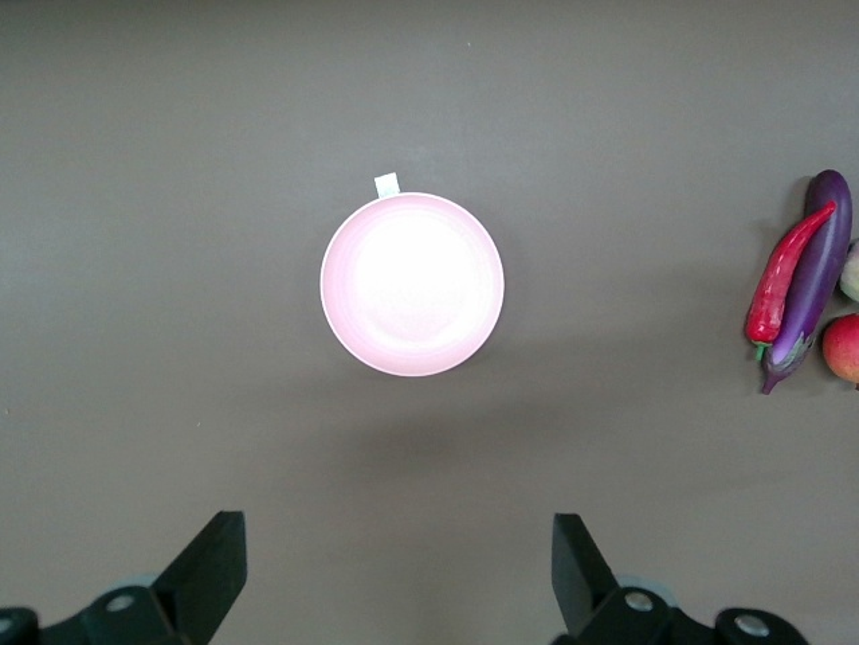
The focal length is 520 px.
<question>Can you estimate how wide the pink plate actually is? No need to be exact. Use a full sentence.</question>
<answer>The breadth of the pink plate is about 197 mm.</answer>
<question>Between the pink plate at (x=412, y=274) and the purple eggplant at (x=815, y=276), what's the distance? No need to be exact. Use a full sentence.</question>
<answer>The purple eggplant at (x=815, y=276) lies at a distance from the pink plate at (x=412, y=274) of about 430 mm.</answer>
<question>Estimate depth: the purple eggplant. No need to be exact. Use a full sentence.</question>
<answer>From the lens, the purple eggplant is about 548 mm away.</answer>
